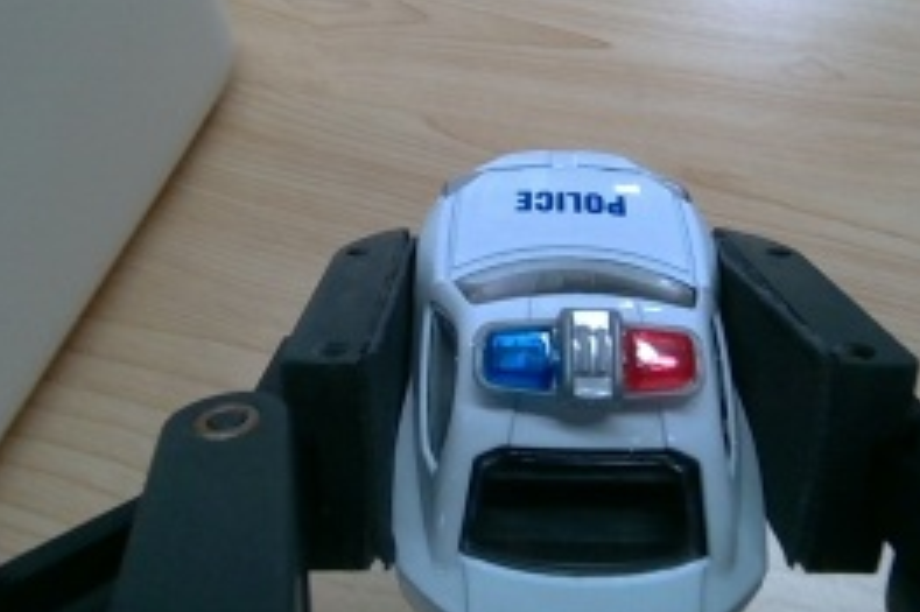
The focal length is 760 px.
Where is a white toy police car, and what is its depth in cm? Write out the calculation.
Position in the image: (582, 505)
Edge pixels: (409, 401), (741, 407)
Span in pixels = sqrt((741 - 409)^2 + (407 - 401)^2) = 332 px
Real span ≈ 3.8 cm
Distance from the camera = focal length * real span / span in pixels = 760 * 3.8 / 332 = 8.7 cm
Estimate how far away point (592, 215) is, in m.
0.093
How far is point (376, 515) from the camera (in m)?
0.078
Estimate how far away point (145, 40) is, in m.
0.224
